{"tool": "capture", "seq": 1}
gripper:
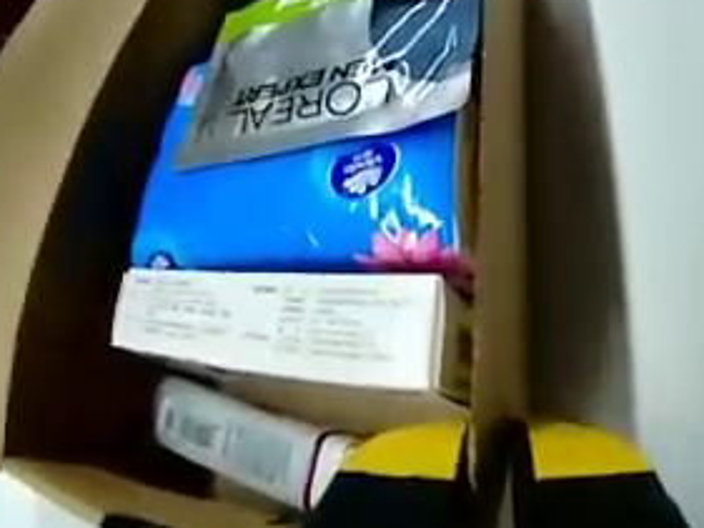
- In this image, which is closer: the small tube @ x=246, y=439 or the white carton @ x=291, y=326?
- I'd say the white carton.
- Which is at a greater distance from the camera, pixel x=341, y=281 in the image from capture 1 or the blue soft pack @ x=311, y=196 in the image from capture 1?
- The blue soft pack @ x=311, y=196 in the image from capture 1 is the more distant one.
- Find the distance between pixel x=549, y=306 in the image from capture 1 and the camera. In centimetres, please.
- It's 16.9 cm away.
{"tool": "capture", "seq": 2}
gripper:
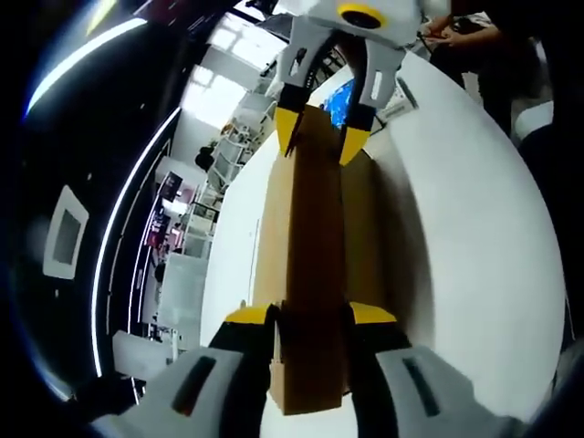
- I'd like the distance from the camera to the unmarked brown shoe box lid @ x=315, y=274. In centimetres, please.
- Close to 11.3 cm.
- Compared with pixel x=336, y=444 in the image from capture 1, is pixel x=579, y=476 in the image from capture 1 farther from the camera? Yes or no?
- No.
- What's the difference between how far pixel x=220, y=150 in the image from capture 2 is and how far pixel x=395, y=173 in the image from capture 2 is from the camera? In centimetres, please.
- Pixel x=220, y=150 in the image from capture 2 is farther by 266.4 cm.
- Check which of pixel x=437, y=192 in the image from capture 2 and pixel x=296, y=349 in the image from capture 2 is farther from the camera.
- Pixel x=437, y=192 in the image from capture 2 is further away.
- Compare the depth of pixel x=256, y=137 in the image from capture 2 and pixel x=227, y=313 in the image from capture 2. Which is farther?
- pixel x=256, y=137 in the image from capture 2
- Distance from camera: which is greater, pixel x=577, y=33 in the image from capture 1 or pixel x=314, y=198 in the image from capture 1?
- Pixel x=577, y=33 in the image from capture 1.
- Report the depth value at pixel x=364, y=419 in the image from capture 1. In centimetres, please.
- Pixel x=364, y=419 in the image from capture 1 sits about 15.6 cm away.
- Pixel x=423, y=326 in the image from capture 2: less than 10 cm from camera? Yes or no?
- No.
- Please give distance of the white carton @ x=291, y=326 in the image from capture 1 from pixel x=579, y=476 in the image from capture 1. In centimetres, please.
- It's about 8.3 cm.
